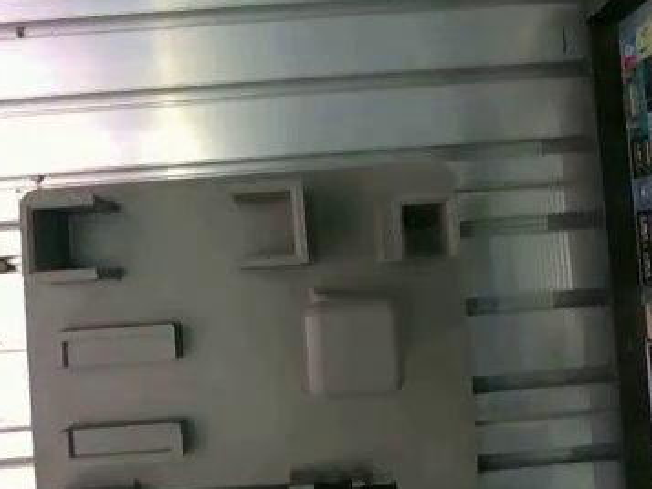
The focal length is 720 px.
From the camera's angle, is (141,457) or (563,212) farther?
(563,212)

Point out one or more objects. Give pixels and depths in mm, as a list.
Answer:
- grey fixture plate (207, 265): 354 mm

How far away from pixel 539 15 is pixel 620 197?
0.103 metres

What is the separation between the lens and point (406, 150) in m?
0.369

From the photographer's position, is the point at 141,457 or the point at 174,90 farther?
the point at 174,90

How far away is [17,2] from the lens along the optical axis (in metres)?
0.362

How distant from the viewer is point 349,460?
354 mm

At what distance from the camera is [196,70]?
0.365 m

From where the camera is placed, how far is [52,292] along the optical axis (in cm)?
35.1

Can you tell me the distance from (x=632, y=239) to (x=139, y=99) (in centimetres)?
25.4

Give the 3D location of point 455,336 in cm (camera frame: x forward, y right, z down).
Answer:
(36.0, 6.4, 4.6)

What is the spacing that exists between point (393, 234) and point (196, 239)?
0.325ft

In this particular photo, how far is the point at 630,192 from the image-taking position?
0.353m

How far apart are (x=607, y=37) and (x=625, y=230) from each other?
0.313ft

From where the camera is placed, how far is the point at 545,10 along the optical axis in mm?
373

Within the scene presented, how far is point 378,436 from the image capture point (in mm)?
356

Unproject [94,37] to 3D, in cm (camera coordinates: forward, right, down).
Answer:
(36.3, -11.8, -10.5)
